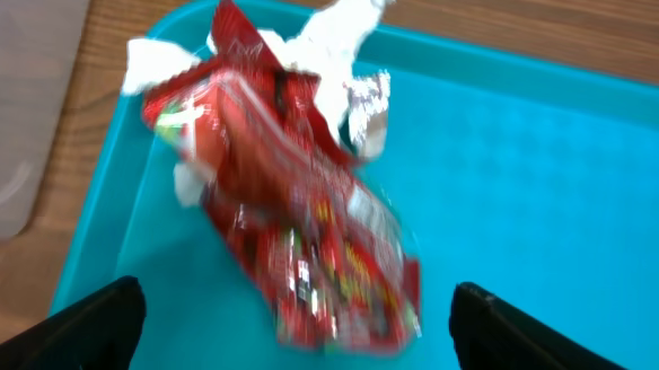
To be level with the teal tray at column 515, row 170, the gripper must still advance 9.3 centimeters.
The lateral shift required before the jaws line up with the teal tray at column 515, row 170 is 10.9 centimeters right.
